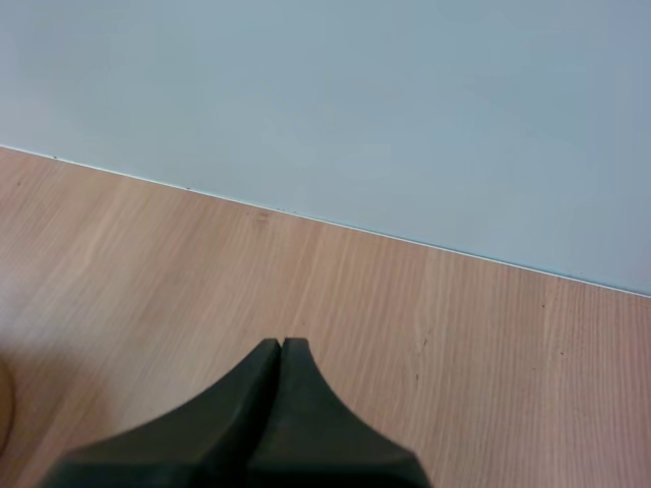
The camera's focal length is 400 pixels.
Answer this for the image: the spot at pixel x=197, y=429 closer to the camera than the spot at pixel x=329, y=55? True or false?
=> True
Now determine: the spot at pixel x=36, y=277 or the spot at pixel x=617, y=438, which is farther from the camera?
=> The spot at pixel x=36, y=277 is the farther one.
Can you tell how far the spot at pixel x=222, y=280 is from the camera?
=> The depth is 28.6 centimetres.
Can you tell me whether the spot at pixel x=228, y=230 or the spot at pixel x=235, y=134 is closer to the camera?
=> Should be the spot at pixel x=235, y=134.
